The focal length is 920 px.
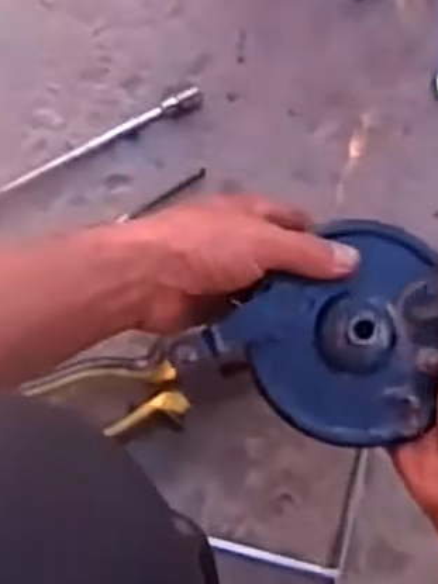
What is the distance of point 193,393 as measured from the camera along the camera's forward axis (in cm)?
65.6

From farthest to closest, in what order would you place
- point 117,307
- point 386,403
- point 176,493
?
point 176,493, point 386,403, point 117,307

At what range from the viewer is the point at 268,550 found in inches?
26.07

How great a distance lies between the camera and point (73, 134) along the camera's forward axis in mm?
666

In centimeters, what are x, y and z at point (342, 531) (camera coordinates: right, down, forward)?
(8.7, 16.8, 66.7)

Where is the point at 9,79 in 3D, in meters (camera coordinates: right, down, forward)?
(-0.155, -0.158, 0.664)

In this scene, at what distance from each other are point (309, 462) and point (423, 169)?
9.32 inches

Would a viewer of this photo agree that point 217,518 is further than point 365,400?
Yes

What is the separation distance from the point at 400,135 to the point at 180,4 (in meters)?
0.20

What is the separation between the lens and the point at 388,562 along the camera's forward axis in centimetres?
67.1

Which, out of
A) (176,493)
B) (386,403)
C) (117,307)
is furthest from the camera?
(176,493)

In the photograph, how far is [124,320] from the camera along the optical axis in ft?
1.59

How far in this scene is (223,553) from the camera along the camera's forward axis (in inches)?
25.75

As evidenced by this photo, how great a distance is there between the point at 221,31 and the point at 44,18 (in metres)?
0.13

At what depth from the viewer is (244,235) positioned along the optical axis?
0.50 m

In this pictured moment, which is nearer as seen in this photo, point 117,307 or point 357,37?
point 117,307

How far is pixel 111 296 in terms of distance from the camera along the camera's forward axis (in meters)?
0.47

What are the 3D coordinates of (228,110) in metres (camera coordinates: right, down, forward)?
(0.007, -0.137, 0.684)

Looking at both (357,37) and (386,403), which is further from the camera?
(357,37)

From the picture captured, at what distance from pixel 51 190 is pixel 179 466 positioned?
217mm

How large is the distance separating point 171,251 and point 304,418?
0.13 m

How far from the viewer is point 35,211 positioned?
0.66 m

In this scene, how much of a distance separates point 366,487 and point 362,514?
0.063ft
